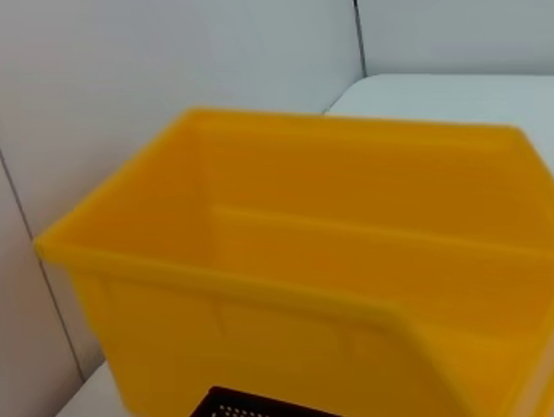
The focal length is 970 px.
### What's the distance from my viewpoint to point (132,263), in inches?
16.3

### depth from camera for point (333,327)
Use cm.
38.1

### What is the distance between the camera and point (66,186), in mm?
528

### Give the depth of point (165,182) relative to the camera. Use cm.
51.5

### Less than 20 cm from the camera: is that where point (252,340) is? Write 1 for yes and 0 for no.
0

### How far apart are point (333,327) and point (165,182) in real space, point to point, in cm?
16.8

